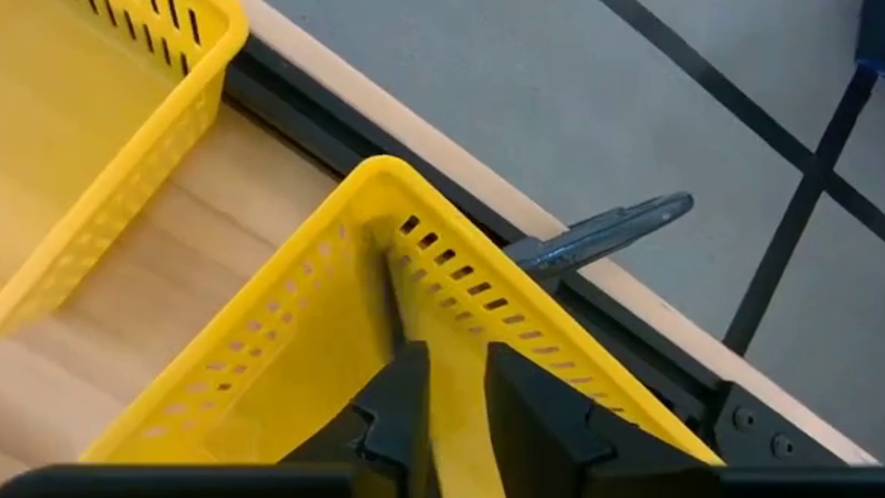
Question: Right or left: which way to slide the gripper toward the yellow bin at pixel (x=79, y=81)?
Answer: left

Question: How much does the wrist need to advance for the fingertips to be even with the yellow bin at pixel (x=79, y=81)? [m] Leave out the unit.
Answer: 0.079

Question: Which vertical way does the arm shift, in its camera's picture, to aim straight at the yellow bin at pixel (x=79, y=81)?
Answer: up

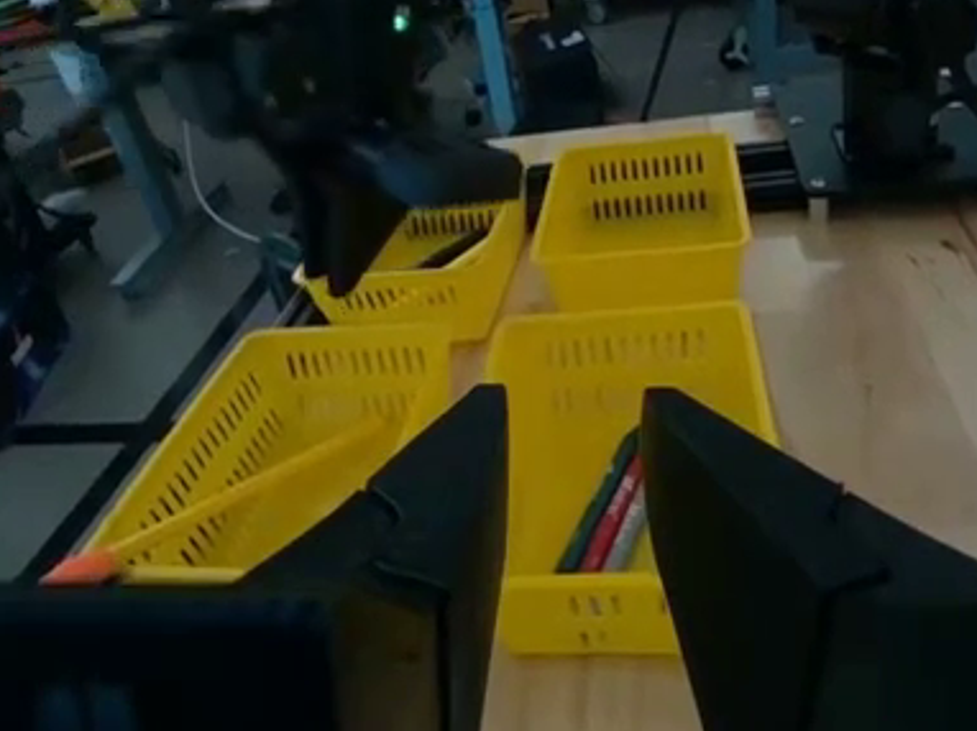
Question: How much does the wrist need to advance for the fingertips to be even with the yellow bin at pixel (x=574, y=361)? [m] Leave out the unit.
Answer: 0.255

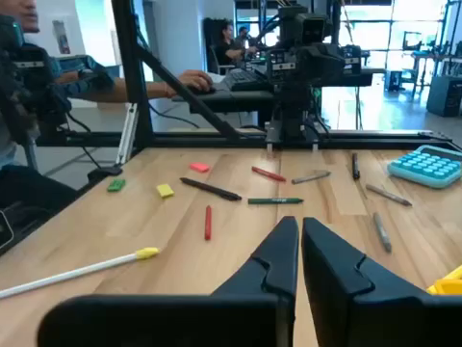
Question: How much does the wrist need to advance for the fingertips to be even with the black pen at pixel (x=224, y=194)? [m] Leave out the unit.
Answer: 0.375

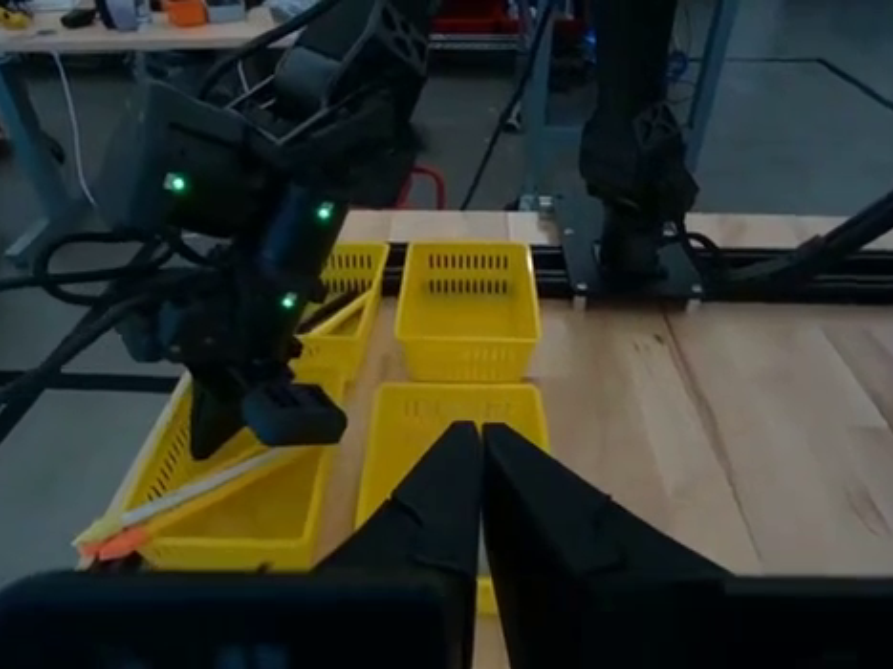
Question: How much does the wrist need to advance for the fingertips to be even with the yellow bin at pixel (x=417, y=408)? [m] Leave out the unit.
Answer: 0.295

